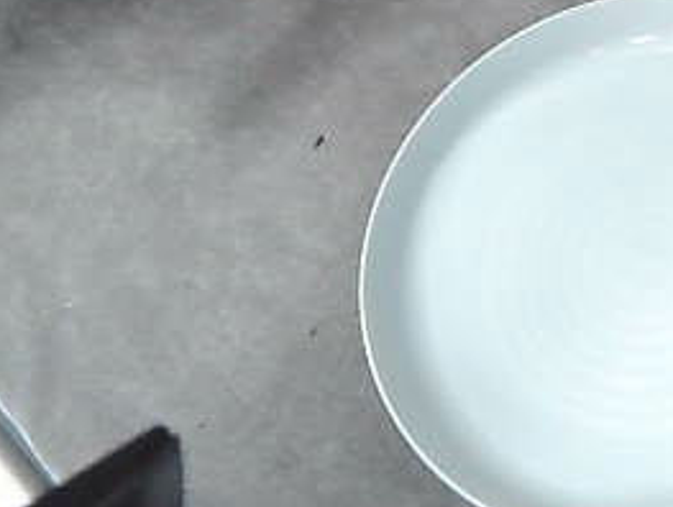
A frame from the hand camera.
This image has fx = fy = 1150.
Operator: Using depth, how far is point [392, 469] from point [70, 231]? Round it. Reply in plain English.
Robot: The distance is about 18cm.
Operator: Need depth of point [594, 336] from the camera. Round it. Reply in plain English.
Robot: Around 36cm.
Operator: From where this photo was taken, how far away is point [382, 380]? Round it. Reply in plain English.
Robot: Its depth is about 37cm.
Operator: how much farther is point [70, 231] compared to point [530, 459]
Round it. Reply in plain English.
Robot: by 13cm
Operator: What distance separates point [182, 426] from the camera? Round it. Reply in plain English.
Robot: Maybe 42cm.
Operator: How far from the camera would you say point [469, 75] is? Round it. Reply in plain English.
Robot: 40cm, roughly.
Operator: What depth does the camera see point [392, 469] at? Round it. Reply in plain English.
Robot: 38cm.
